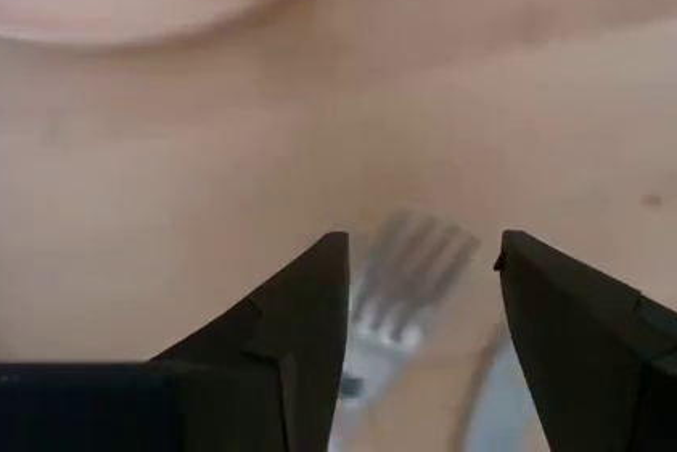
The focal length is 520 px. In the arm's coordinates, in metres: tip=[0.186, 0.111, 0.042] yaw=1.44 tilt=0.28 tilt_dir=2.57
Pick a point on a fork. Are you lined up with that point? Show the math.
Fork: pixel (397, 295)
Spot straight below the gripper: (384, 213)
Error right in the image ~ 0.005 m
Error up in the image ~ -0.027 m
Image right, in the arm's axes = (cos(yaw), sin(yaw)) = (cos(1.44), sin(1.44)) = (0.130, 0.991)
Image up, in the arm's axes = (-sin(yaw), cos(yaw)) = (-0.991, 0.130)
Move = error right * image right + error up * image up = 0.005 * (0.130, 0.991) + (-0.027) * (-0.991, 0.130) = (0.027, 0.001) m
New position = tip + move = (0.186, 0.111) + (0.027, 0.001) = (0.213, 0.112) m
Distance to move = sqrt(0.027**2 + 0.001**2) = 0.027 m
Lined up (within 0.02 m)? 0.027 >= 0.02, so no
